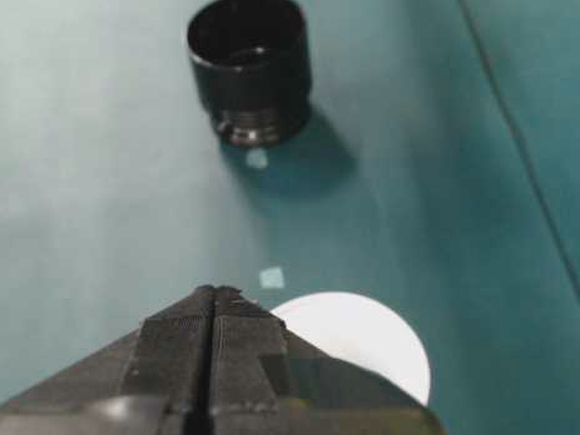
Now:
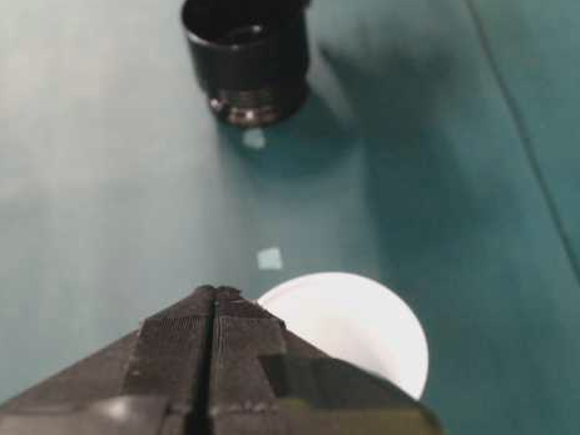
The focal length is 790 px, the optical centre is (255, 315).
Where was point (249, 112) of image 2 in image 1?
[252, 132]
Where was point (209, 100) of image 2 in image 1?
[212, 121]
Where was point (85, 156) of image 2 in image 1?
[89, 175]
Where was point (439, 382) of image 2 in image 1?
[441, 403]
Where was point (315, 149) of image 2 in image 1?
[317, 169]
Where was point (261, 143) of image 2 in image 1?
[263, 163]
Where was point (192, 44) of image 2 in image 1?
[195, 65]
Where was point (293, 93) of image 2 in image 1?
[296, 113]
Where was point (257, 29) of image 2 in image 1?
[259, 51]
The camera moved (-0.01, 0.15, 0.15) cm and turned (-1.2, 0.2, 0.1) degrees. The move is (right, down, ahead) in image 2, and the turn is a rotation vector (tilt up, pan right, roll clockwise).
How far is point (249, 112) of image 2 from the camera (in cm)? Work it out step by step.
Same point in image 1: (252, 132)
Lens distortion: small
With the camera's turn undone = (252, 132) rotated by (1.2, -0.2, -0.1) degrees = (249, 114)
Shift in y = 114 − 112 = 2 px, too small to triangulate
Depth ≈ 47.9 cm
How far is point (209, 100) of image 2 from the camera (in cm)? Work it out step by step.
Same point in image 1: (212, 121)
Lens distortion: small
With the camera's turn undone = (212, 121) rotated by (1.2, -0.2, -0.1) degrees = (209, 103)
Shift in y = 103 − 100 = 3 px, too small to triangulate
Depth ≈ 49.8 cm
